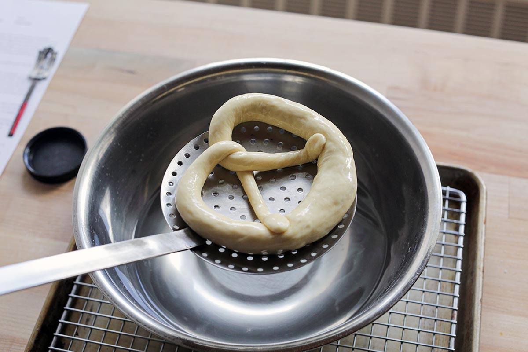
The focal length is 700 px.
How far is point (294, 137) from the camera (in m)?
0.546
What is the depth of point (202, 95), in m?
0.575
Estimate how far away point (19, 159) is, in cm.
61.1
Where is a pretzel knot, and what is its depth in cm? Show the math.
Location: (243, 163)
Edge pixels: (176, 204), (351, 153)
Apparent span = √((351 − 176)² + (204 − 153)²) = 182 px
True span ≈ 13.2 cm
Depth = focal length × true span / apparent span = 700 × 13.2 / 182 = 50.8 cm
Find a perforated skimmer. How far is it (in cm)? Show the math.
Location: (238, 202)
Edge pixels: (174, 156), (335, 243)
Apparent span = √((335 − 174)² + (243 − 156)²) = 183 px
True span ≈ 13.5 cm
Depth = focal length × true span / apparent span = 700 × 13.5 / 183 = 51.6 cm
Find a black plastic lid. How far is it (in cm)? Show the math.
Location: (55, 155)
Edge pixels: (27, 169), (85, 139)
Apparent span = √((85 − 27)² + (169 − 139)²) = 65 px
True span ≈ 5.6 cm
Depth = focal length × true span / apparent span = 700 × 5.6 / 65 = 60.3 cm
